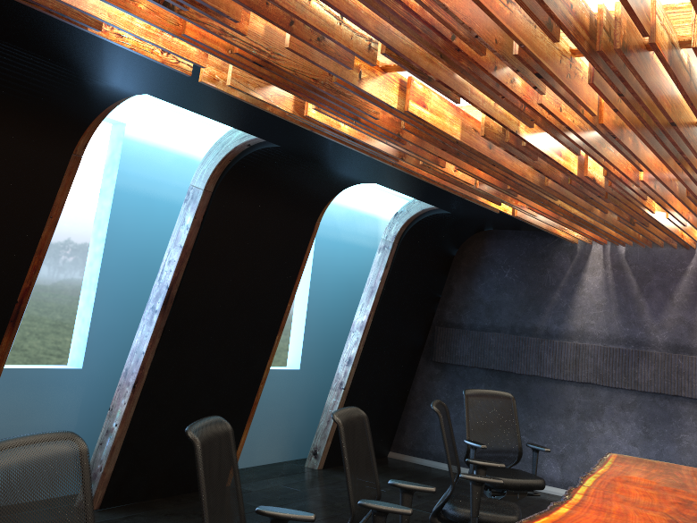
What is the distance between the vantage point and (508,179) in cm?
607

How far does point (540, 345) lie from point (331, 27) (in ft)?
24.4

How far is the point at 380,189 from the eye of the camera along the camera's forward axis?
37.2ft

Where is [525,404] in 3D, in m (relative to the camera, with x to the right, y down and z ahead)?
(2.17, 1.71, 10.02)

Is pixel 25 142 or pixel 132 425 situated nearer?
pixel 25 142

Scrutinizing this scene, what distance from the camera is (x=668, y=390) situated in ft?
30.0

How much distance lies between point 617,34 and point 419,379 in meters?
8.16

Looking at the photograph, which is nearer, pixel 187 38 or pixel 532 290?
pixel 187 38

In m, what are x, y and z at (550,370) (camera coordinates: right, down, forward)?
(2.46, 1.29, 9.87)

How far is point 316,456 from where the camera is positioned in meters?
9.58

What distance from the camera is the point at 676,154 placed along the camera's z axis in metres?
4.74

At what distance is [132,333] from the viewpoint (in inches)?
300

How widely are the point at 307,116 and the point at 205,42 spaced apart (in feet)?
4.21

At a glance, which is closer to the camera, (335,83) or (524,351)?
(335,83)

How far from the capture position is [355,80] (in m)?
3.94

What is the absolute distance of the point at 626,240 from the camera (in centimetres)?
921

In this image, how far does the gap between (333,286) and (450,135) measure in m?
5.86

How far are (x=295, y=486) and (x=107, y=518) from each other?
7.68ft

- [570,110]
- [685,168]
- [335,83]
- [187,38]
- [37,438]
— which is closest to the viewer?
[37,438]

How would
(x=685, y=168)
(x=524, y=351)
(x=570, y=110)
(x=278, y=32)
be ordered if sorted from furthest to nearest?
(x=524, y=351)
(x=685, y=168)
(x=570, y=110)
(x=278, y=32)

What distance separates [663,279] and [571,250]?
112 cm

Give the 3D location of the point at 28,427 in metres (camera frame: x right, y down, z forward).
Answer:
(-2.63, 1.34, 6.76)

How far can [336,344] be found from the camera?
10618mm
